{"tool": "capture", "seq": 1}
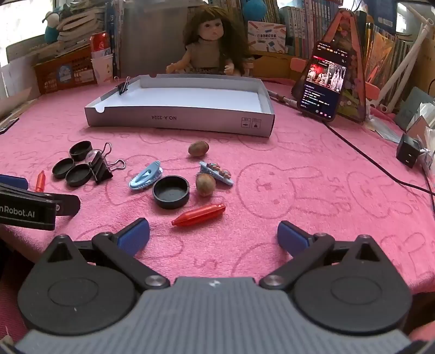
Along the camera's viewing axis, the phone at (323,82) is 320 millimetres out.
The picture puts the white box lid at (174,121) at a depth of 273 millimetres.
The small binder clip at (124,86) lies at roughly 377 millimetres from the camera.
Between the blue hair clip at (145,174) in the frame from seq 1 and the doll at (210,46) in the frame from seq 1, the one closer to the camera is the blue hair clip.
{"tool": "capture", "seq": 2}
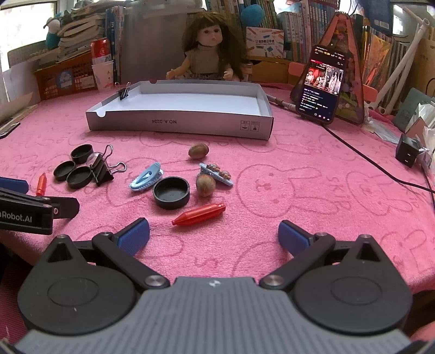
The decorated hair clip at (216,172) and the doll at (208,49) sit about 428 millimetres from each other.
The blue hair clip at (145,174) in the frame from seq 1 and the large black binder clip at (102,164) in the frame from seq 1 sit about 52 millimetres from each other.
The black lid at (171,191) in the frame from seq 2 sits 185 millimetres from the camera.
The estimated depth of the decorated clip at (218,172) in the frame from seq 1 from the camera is 195 millimetres.
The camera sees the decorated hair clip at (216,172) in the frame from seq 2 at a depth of 198 millimetres.
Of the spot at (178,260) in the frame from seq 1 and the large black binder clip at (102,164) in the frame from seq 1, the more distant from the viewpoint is the large black binder clip at (102,164) in the frame from seq 1.
